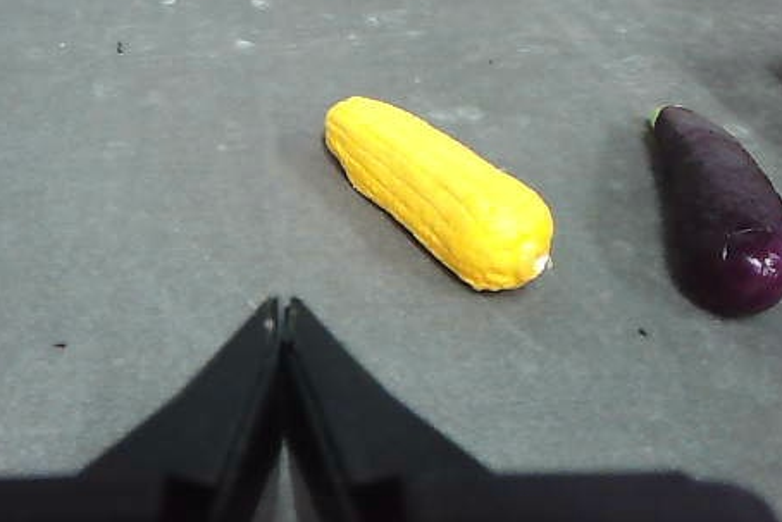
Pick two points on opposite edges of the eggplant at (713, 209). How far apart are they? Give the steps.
Physical size ≈ 5.3 cm
Opposite edges: (662, 218), (781, 199)
Apparent size = sqrt((781 - 662)^2 + (218 - 199)^2) = 121 px
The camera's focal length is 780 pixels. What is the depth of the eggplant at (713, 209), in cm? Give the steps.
Distance = focal length * physical size / apparent size = 780 * 5.3 / 121 = 34.2 cm
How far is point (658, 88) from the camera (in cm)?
48.0
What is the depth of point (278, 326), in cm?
11.9
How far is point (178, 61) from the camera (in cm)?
46.3
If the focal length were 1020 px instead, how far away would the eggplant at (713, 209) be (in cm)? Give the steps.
Distance = focal length * physical size / apparent size = 1020 * 5.3 / 121 = 44.7 cm
